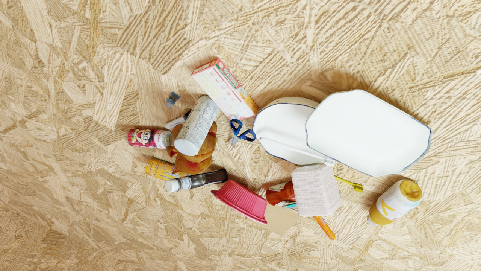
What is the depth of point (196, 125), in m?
0.77
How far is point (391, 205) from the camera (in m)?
0.83
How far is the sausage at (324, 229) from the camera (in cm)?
111.1
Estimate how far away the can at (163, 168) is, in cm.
113.3
